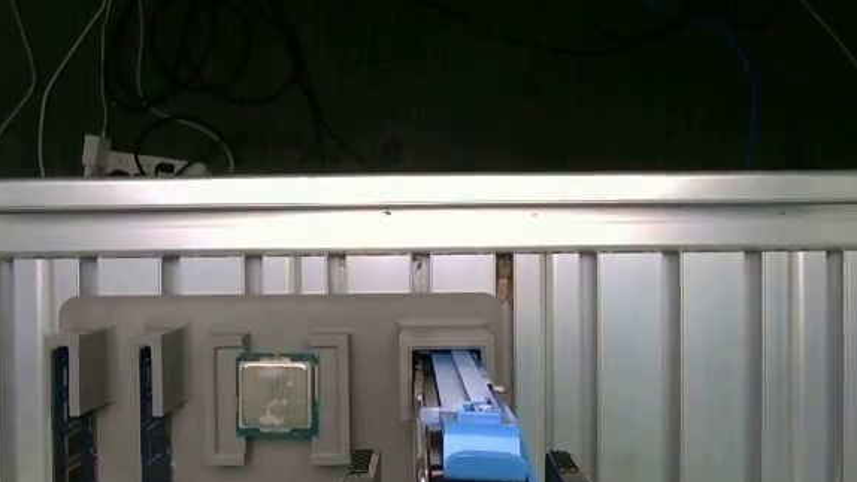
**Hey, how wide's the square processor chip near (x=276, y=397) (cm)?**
~3.5 cm

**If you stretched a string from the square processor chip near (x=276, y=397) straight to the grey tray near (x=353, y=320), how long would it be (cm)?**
~4.8 cm

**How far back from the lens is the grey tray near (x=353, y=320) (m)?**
~0.272 m

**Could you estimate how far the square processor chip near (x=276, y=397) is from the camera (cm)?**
~26.0 cm

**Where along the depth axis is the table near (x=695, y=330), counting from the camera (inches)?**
~11.1 in

